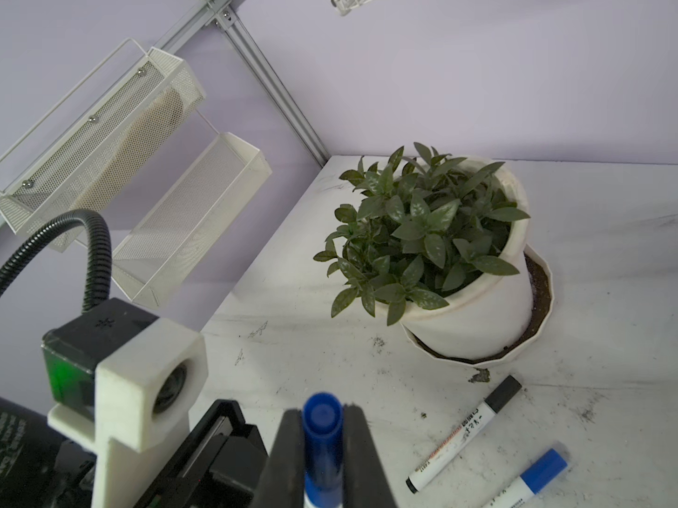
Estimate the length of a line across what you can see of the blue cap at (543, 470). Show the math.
Real size ≈ 3.4 cm
Edges: (527, 485), (560, 456)
Size in the image = √((560 − 527)² + (485 − 456)²) = 44 px
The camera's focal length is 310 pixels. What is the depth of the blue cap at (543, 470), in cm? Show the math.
Distance = focal length × real size ÷ size in the image = 310 × 3.4 ÷ 44 = 24.0 cm
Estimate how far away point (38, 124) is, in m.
0.499
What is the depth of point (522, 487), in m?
0.246
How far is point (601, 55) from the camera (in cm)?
29.7
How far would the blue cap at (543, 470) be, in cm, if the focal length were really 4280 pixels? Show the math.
Distance = focal length × real size ÷ size in the image = 4280 × 3.4 ÷ 44 = 330.7 cm
